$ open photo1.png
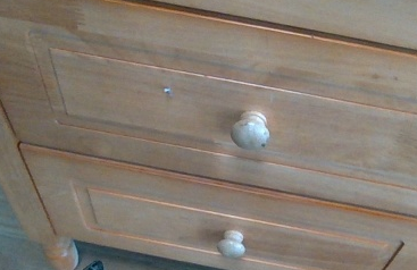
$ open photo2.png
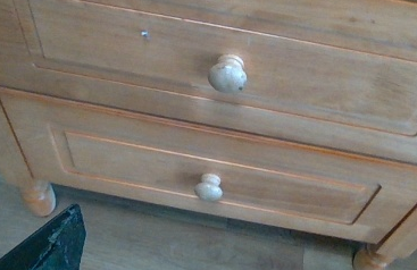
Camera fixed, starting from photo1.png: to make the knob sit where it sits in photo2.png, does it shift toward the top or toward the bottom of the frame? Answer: Toward the top
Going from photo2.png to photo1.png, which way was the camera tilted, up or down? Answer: Up
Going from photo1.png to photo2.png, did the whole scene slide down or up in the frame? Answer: Up
